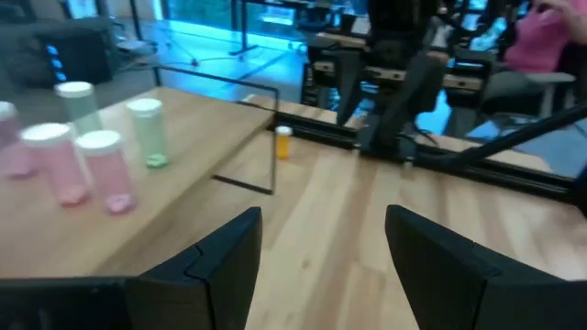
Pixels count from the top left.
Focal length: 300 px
1. Give the true size of the pale green medicine bottle at x=145, y=108 along its longest axis. Use centimeters. Use a full sentence.
The estimated length of the pale green medicine bottle at x=145, y=108 is 6.5 cm.
